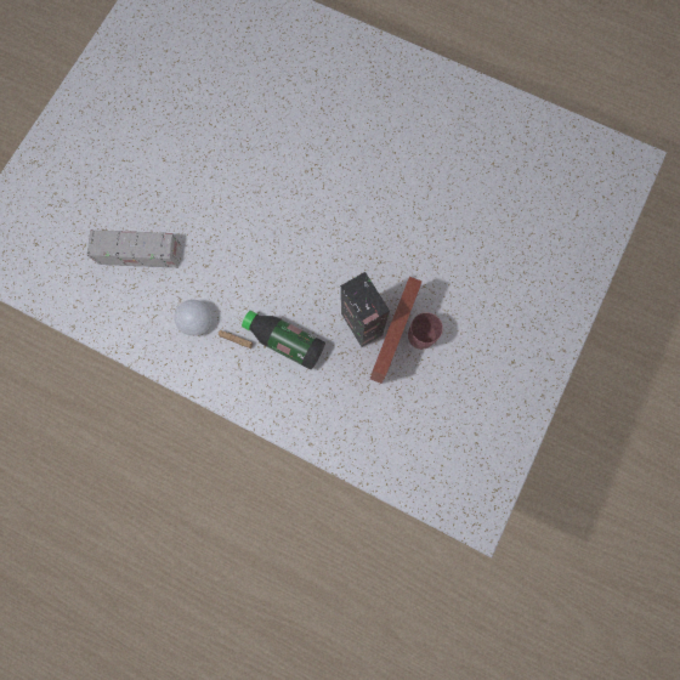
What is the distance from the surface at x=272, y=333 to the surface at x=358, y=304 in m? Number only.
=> 0.170
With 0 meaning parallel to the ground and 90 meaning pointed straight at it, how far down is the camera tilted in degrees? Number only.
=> 79
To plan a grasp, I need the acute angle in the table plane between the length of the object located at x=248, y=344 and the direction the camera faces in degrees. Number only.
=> 65
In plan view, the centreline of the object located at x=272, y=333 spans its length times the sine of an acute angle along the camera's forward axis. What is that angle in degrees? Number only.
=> 28
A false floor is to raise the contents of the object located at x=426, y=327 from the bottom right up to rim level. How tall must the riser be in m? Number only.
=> 0.055
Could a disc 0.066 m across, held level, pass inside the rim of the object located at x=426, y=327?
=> no
